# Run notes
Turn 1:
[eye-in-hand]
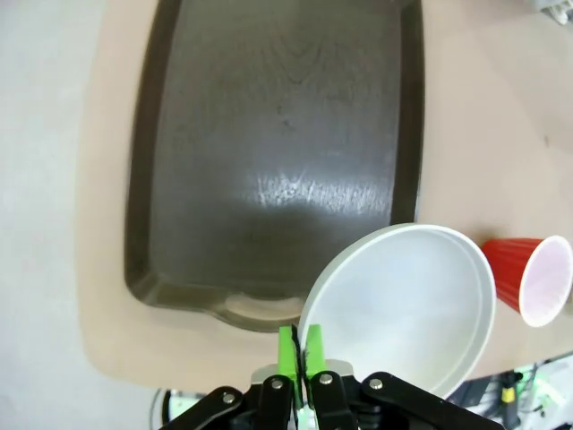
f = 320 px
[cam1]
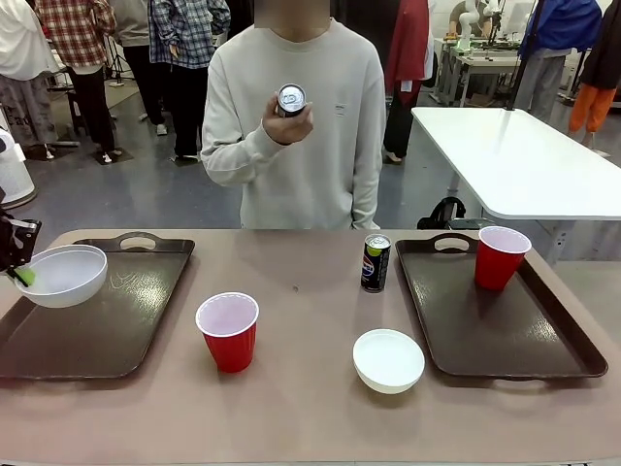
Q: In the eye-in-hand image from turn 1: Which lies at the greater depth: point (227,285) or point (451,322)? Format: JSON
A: {"answer": "point (227,285)"}
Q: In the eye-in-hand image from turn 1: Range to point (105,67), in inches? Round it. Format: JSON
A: {"answer_in": 11}
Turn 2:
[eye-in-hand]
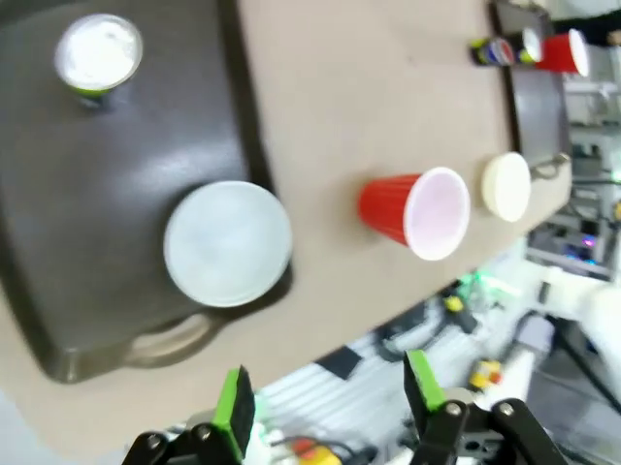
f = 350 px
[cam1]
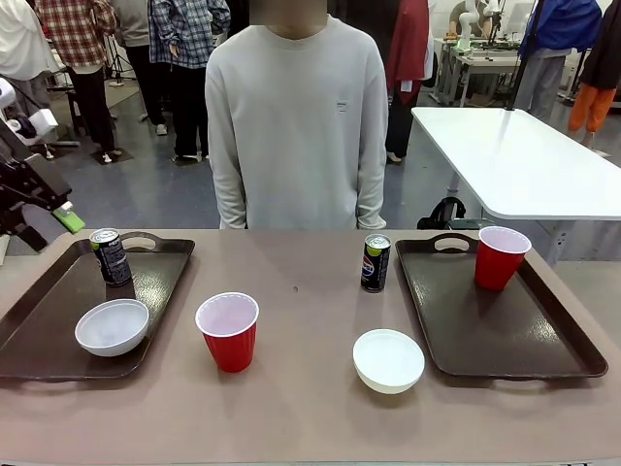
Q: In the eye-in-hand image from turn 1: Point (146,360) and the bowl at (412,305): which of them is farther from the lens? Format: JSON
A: {"answer": "point (146,360)"}
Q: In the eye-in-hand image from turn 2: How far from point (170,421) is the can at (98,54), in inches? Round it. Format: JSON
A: {"answer_in": 16}
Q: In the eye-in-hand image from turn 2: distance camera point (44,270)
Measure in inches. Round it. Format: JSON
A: {"answer_in": 10}
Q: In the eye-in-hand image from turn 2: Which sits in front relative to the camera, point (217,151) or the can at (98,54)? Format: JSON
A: {"answer": "can at (98,54)"}
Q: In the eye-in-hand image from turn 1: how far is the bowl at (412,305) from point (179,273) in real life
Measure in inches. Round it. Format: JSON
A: {"answer_in": 9}
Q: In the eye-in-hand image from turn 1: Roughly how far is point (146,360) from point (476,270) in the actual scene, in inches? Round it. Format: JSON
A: {"answer_in": 13}
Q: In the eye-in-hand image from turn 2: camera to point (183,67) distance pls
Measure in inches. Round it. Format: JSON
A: {"answer_in": 12}
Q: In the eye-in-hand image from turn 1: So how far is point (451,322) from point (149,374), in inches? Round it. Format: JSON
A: {"answer_in": 13}
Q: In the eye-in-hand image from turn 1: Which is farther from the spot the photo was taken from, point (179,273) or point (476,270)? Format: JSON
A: {"answer": "point (179,273)"}
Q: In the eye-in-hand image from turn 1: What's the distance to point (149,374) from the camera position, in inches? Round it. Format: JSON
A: {"answer_in": 13}
